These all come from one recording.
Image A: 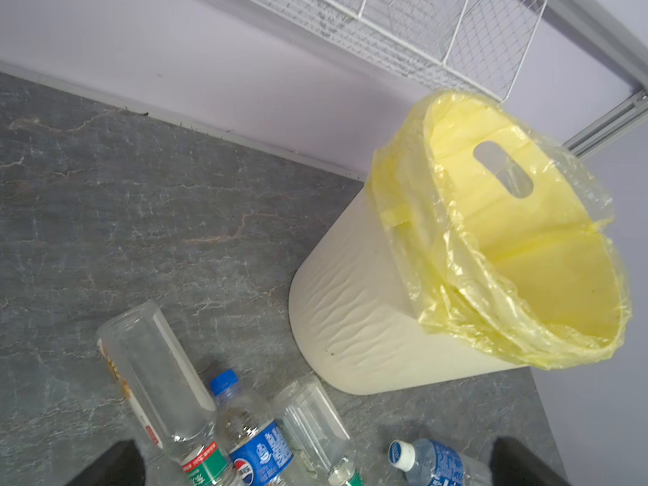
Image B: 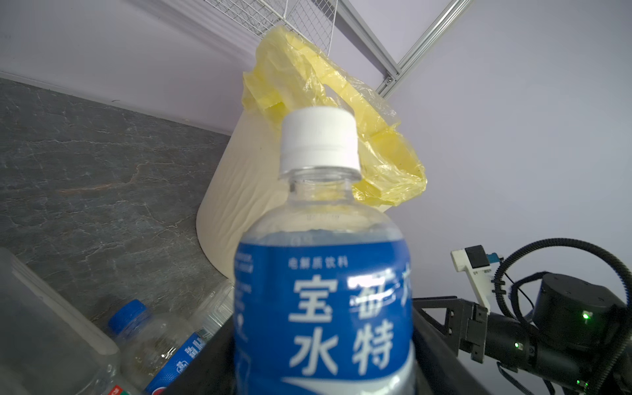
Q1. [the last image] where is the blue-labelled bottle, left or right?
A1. left

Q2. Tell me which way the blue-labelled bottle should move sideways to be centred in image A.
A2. left

